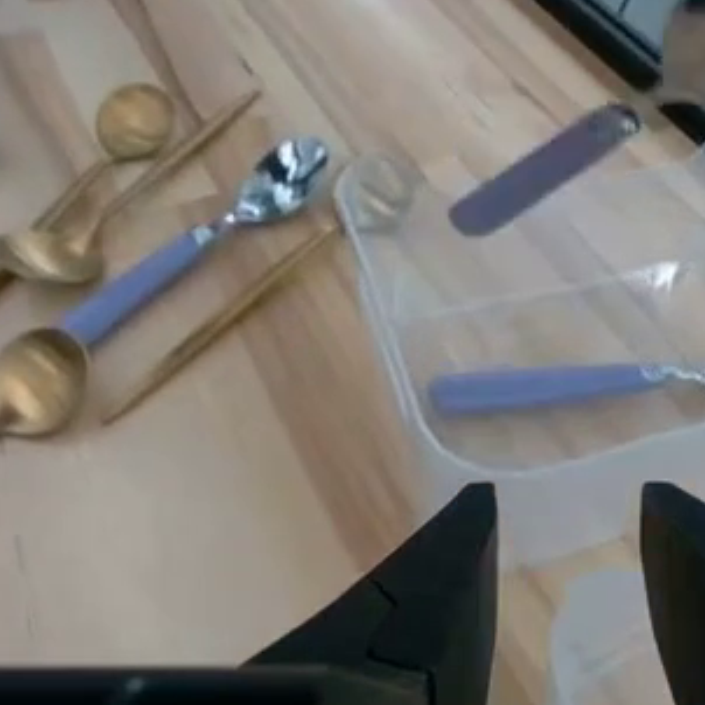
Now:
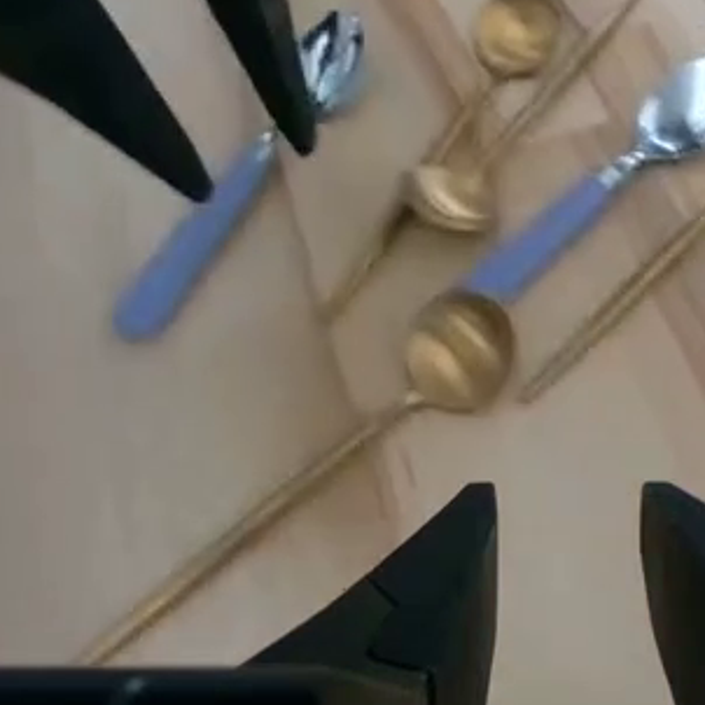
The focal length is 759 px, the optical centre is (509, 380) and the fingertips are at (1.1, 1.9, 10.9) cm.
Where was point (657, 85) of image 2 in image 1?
[262, 164]
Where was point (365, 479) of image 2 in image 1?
out of view
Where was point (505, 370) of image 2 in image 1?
[79, 397]
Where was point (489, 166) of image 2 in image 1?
[97, 231]
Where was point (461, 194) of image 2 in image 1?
[62, 254]
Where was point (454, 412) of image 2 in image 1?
[29, 438]
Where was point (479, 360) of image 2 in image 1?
[53, 389]
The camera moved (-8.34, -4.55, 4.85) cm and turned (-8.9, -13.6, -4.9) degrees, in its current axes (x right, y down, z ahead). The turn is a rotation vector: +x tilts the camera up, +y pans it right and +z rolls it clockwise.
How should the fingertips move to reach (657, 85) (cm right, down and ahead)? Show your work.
Same point in image 1: (262, 164)
Lens distortion: small
With the camera's turn undone = (262, 164) rotated by (8.9, 13.6, 4.9) degrees = (466, 29)
Shift in x = 466 − 657 = -191 px
Pixels from centre = 466 − 509 = -43 px
Depth = (focal length × move right − pixels from centre × move ahead) / shift = (759 × (-8.34) − (-43) × 4.85) / (-191) = (-6330.06 − (-208.55)) / (-191) = -6121.51 / (-191) = 32.0 cm
Right of the camera = (x − centre x) × depth / focal length = (657 − 509) × 32.0 / 759 = 6.2 cm
Down from the camera = (y − centre y) × depth / focal length = (85 − 380) × 32.0 / 759 = -12.4 cm
Offset = (right, down, depth) − fingertips = (6.2, -12.4, 32.0) − (1.1, 1.9, 10.9) = (5.1, -14.3, 21.1) cm
If I closed now, would that point be between the fingertips? no
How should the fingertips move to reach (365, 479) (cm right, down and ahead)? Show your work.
Same point in image 1: out of view, so can't triangulate
Depth by eye ≈ 24.0 cm
Right of the camera = (x − centre x) × depth / focal length = (365 − 509) × 24.0 / 759 = -4.6 cm
Down from the camera = (y − centre y) × depth / focal length = (479 − 380) × 24.0 / 759 = 3.1 cm
Offset = (right, down, depth) − fingertips = (-4.6, 3.1, 24.0) − (1.1, 1.9, 10.9) = (-5.7, 1.2, 13.1) cm
If I closed now, would that point be between the fingertips? no
